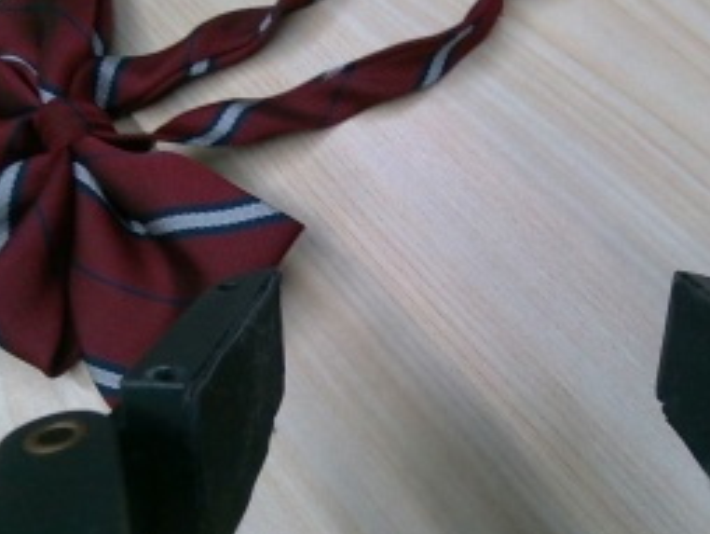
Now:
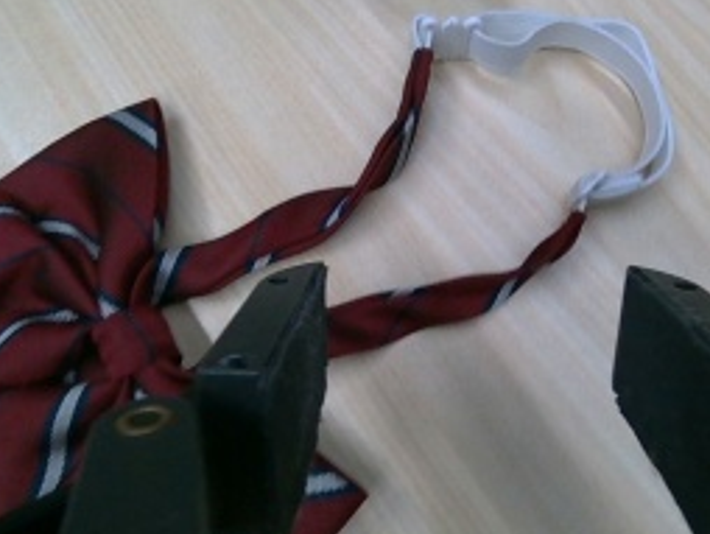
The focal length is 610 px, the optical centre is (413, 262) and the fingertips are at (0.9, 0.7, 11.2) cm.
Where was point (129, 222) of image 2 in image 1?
[70, 27]
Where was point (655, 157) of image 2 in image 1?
out of view
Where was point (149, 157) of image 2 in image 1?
out of view
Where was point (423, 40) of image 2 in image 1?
out of view
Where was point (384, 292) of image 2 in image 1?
[317, 76]
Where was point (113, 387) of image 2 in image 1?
[52, 157]
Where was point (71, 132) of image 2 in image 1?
out of view
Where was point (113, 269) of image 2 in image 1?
[54, 67]
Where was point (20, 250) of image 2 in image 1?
out of view
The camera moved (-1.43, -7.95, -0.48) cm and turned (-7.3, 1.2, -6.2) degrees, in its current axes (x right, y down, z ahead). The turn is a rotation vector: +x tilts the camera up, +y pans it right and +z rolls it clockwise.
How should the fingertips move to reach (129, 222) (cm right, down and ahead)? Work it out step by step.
In image 1: (70, 27)
Lens distortion: small
Without the rotation = (70, 27) rotated by (7.3, -1.2, 6.2) degrees = (64, -111)
Shift in y = -111 - 222 = -333 px
Pixels from centre = -111 - 262 = -373 px
Depth = (focal length × move down - pixels from centre × move ahead) / shift = (610 × (-7.95) - (-373) × (-0.48)) / (-333) = (-4849.5 - 179.04) / (-333) = -5028.54 / (-333) = 15.1 cm
Right of the camera = (x - centre x) × depth / focal length = (129 - 413) × 15.1 / 610 = -7.0 cm
Down from the camera = (y - centre y) × depth / focal length = (222 - 262) × 15.1 / 610 = -1.0 cm
Offset = (right, down, depth) - fingertips = (-7.0, -1.0, 15.1) - (0.9, 0.7, 11.2) = (-7.9, -1.7, 3.9) cm
Between the fingers? no
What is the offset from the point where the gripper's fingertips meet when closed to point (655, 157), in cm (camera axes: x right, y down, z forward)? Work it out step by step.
In image 1: out of view, so can't triangulate
Depth by eye ≈ 16.6 cm
Right of the camera = (x - centre x) × depth / focal length = (655 - 413) × 16.6 / 610 = 6.6 cm
Down from the camera = (y - centre y) × depth / focal length = (157 - 262) × 16.6 / 610 = -2.9 cm
Offset = (right, down, depth) - fingertips = (6.6, -2.9, 16.6) - (0.9, 0.7, 11.2) = (5.7, -3.6, 5.4) cm
Between the fingers? no
